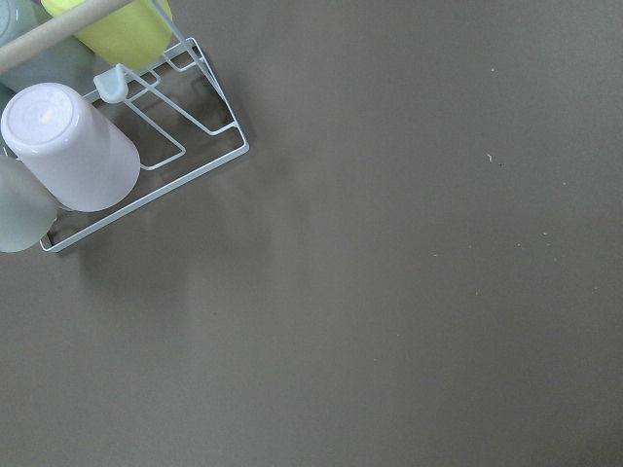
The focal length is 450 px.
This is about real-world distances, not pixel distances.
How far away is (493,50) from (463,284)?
0.227 metres

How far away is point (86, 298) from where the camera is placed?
448 mm

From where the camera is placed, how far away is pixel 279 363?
0.419 meters

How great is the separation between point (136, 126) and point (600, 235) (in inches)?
17.90

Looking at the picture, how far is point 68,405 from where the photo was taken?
435 mm

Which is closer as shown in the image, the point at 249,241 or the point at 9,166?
the point at 9,166

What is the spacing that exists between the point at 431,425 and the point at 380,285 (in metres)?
0.130

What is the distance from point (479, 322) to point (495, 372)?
1.76 inches

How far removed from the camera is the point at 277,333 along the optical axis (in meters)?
0.423

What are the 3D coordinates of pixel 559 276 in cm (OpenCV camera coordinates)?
(22.0, 3.6, 40.2)

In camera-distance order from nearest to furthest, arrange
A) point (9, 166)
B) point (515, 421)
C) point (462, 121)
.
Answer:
1. point (9, 166)
2. point (515, 421)
3. point (462, 121)

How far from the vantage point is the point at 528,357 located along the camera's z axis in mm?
396

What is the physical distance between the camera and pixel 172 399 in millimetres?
425

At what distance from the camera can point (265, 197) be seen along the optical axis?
17.36 inches

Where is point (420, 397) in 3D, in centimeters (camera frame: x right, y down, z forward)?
(9.6, 14.3, 40.2)

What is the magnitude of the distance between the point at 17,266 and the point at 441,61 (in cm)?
47.1

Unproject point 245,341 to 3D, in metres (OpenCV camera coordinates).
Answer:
(-0.062, 0.099, 0.425)

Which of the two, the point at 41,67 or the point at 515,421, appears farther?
the point at 515,421

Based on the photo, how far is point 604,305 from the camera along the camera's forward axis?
0.395m

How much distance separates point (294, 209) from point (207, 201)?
0.087 meters

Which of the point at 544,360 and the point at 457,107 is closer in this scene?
the point at 544,360

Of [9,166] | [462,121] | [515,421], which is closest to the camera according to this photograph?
[9,166]

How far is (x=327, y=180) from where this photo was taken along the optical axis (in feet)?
1.431
